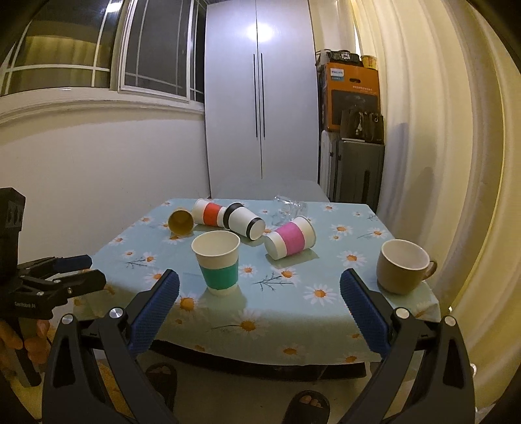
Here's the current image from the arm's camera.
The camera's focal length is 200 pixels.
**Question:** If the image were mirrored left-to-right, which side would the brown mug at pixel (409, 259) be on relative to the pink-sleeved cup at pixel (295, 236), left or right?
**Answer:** left

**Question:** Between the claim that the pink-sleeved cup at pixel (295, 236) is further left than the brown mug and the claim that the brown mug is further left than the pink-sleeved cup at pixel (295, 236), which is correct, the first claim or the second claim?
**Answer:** the first claim

